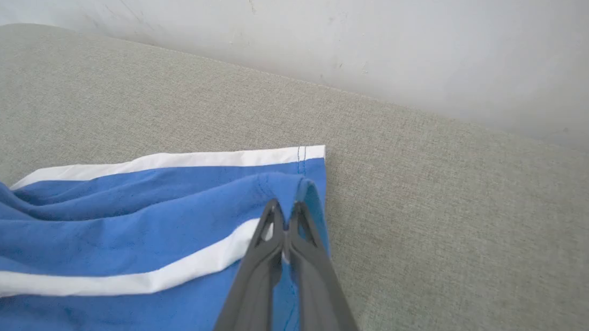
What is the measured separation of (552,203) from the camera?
157mm

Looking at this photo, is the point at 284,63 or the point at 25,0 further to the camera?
the point at 25,0

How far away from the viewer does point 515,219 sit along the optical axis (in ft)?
0.51

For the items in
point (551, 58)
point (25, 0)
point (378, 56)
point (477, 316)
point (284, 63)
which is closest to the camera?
point (477, 316)

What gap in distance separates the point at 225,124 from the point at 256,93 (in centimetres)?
4.7

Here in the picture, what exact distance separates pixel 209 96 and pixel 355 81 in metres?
0.20

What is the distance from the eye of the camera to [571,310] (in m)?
0.12

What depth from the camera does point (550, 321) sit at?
4.78 inches

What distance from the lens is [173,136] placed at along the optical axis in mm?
241

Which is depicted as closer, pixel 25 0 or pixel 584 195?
pixel 584 195

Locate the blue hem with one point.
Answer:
[289, 187]

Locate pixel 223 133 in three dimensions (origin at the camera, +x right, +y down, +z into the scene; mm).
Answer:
(-64, -29, 239)

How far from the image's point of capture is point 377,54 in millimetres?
322

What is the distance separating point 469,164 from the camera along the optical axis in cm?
18.3

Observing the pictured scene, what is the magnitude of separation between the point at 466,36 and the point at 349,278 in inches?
10.17

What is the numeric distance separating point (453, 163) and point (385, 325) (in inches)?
4.69

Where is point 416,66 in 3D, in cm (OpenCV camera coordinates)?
(13.7, -11.2, 31.2)

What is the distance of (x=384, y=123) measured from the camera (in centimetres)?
21.9

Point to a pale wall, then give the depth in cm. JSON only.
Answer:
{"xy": [373, 35], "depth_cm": 30.5}
